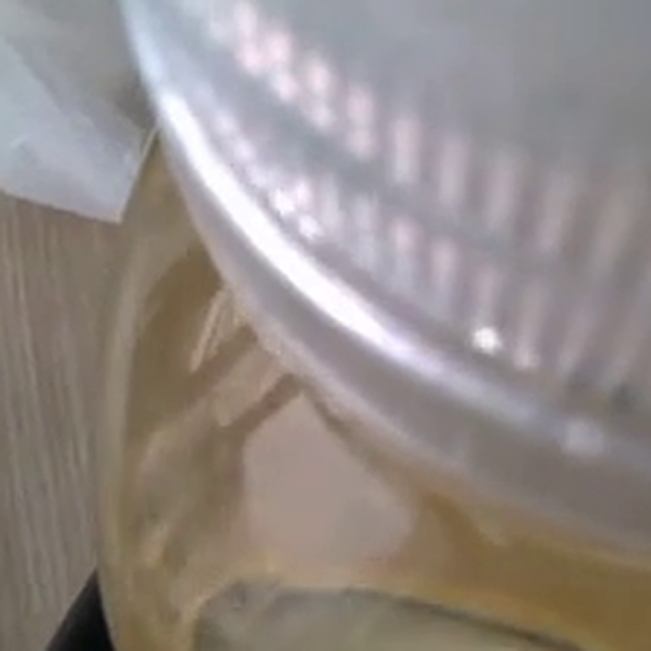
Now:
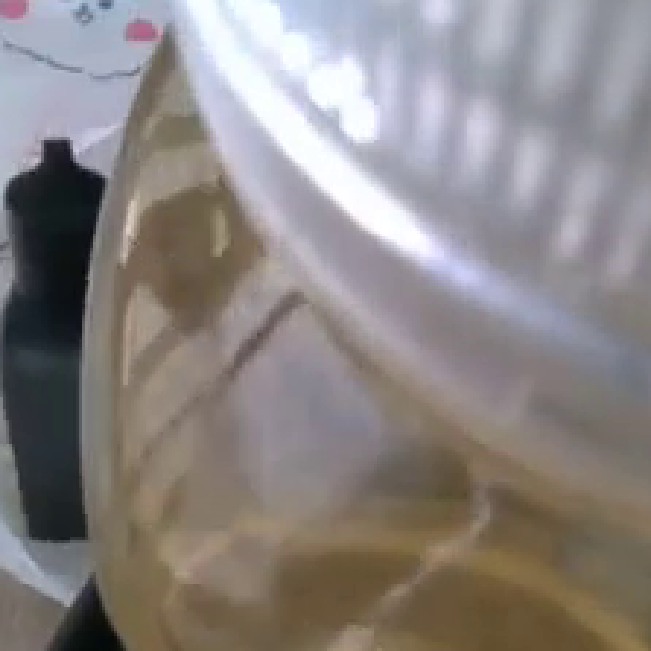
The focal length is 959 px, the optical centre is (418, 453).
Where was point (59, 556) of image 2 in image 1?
hidden
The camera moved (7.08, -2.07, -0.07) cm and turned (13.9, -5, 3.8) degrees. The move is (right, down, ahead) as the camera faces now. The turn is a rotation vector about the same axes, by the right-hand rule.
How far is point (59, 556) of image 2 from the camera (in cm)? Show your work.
Match in image 1: hidden, so can't triangulate
Depth ≈ 29.3 cm
